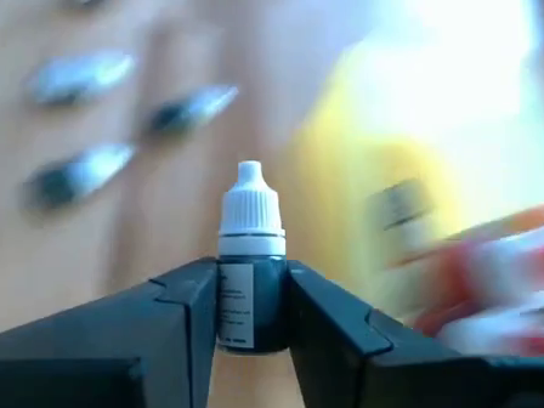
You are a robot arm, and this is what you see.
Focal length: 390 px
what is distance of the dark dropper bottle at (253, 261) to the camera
9.4 cm.
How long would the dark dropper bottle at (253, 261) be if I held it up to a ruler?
4.8 cm.
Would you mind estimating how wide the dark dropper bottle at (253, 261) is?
1.6 cm.
